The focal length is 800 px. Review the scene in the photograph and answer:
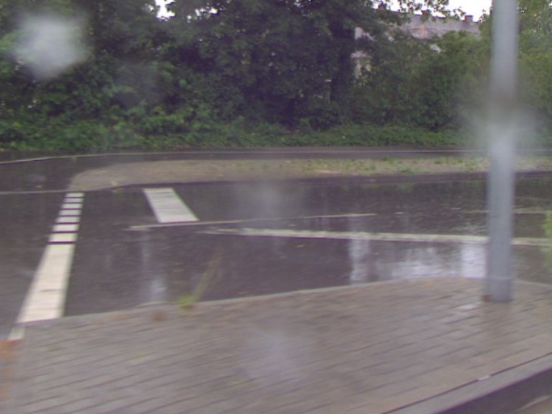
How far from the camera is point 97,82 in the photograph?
21372mm

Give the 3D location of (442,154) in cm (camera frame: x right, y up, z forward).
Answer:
(423, 128, 2051)

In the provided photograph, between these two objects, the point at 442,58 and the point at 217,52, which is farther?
the point at 442,58

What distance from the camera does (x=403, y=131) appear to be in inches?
968

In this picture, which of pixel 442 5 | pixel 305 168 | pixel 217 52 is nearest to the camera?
pixel 305 168

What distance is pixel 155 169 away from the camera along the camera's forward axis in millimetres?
15922

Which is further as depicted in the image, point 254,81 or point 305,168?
point 254,81

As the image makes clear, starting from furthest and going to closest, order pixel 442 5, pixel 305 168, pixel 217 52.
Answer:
pixel 442 5 > pixel 217 52 > pixel 305 168

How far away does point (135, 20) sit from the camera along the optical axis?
22772mm

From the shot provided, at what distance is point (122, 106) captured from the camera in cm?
2140

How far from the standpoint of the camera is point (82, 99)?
21044mm

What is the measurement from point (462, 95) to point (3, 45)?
47.2ft

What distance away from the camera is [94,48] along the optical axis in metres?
23.2

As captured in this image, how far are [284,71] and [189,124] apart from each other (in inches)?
132

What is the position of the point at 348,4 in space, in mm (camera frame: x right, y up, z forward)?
(2041, 5442, 22062)

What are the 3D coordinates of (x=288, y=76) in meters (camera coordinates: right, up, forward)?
(0.39, 3.65, 23.18)

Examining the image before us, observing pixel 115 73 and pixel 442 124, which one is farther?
pixel 442 124

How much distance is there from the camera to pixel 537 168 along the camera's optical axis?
19.0 meters

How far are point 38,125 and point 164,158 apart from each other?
446cm

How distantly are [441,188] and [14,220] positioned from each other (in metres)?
13.0

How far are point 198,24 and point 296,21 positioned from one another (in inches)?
122

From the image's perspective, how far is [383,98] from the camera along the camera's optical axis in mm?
24841

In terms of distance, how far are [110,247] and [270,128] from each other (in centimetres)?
547
